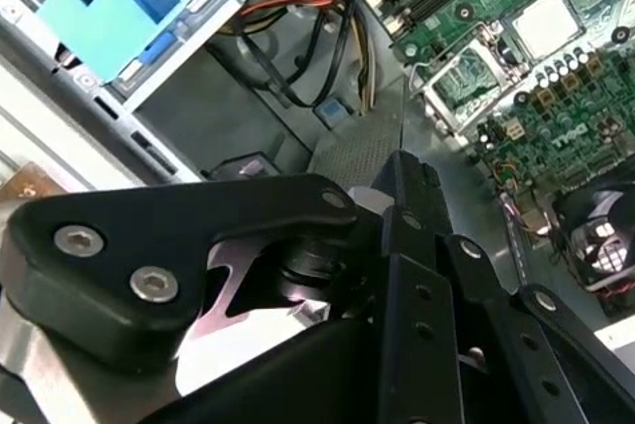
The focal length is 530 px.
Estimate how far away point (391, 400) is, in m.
0.067
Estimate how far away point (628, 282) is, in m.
0.286
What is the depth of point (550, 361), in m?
0.091
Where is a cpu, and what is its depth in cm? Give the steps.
Location: (546, 24)
Edge pixels: (521, 40), (568, 12)
Span in pixels = sqrt((568 - 521)^2 + (40 - 12)^2) = 55 px
True span: about 3.4 cm
Distance = focal length * true span / span in pixels = 530 * 3.4 / 55 = 32.8 cm
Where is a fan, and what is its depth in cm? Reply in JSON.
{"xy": [630, 217], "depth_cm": 31.3}
